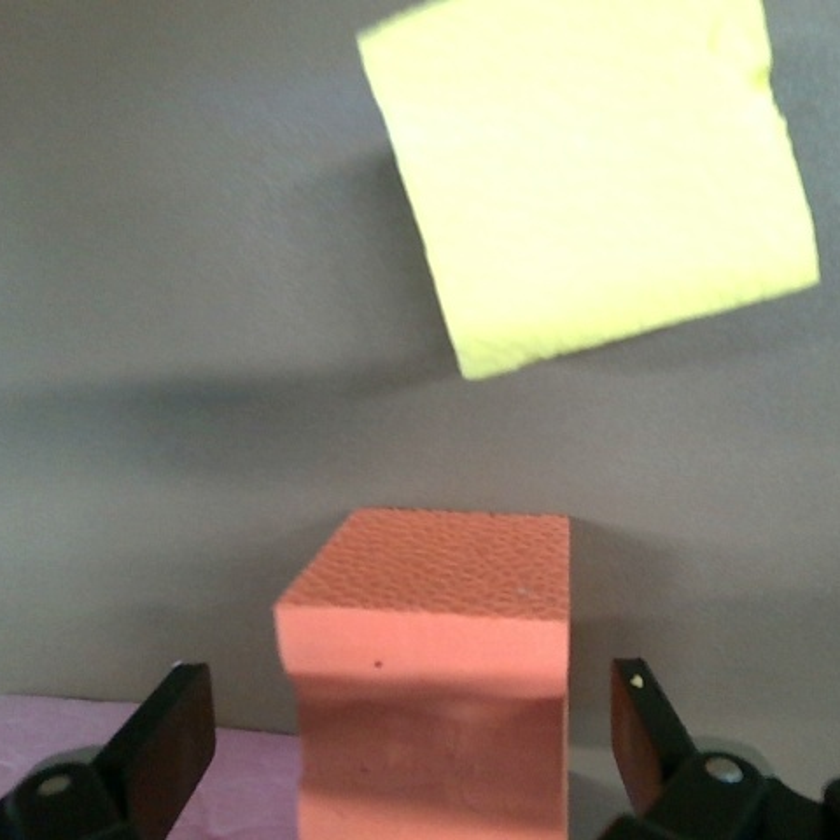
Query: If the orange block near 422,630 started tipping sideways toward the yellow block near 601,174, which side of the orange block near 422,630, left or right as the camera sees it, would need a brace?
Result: right
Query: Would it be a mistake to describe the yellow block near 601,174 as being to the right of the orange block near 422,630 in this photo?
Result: no
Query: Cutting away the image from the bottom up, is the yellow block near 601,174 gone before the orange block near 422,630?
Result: no
